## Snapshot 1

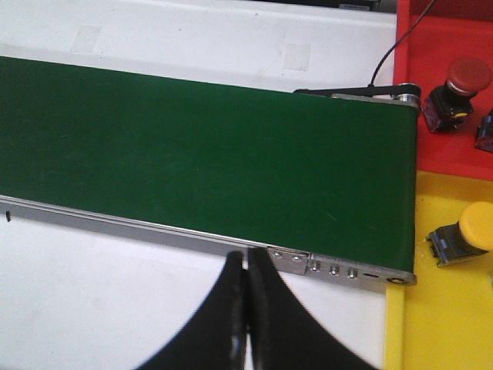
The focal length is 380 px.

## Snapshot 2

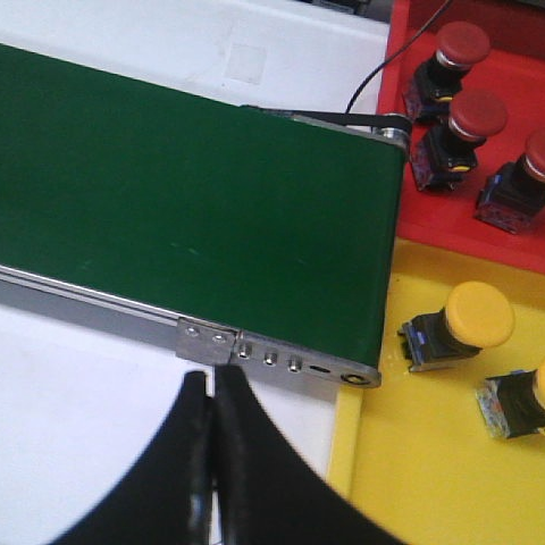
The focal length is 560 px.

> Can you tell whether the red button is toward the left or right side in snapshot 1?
right
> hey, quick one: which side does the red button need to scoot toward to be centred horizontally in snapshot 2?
left
